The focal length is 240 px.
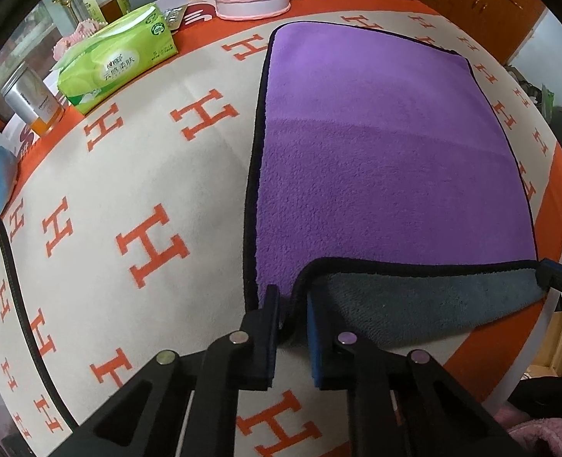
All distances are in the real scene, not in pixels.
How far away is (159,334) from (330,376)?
4.63 inches

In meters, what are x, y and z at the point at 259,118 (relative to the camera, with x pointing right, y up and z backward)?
(-0.016, 0.083, -0.165)

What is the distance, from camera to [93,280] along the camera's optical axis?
137 mm

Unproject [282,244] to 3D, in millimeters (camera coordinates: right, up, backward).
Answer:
(1, -10, -140)

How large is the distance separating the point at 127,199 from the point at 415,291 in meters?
0.213

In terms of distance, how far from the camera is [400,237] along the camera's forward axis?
0.464 feet

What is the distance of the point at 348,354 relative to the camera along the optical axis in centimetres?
7.0

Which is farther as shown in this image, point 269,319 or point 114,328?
point 114,328

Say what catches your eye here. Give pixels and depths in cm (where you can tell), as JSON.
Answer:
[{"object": "orange-and-cream tablecloth", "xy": [143, 186], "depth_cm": 15.6}, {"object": "green tissue pack", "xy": [115, 60]}]

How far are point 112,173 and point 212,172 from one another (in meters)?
0.093

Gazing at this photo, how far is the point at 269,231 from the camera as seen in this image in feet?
0.467

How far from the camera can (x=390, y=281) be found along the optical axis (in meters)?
0.131

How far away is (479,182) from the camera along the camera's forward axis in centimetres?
15.6

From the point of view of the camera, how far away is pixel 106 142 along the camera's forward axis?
0.551 feet

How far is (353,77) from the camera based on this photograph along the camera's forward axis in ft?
0.587

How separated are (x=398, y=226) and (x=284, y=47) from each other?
0.202 meters

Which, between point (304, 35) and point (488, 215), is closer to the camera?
point (488, 215)

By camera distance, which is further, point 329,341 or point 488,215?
point 488,215
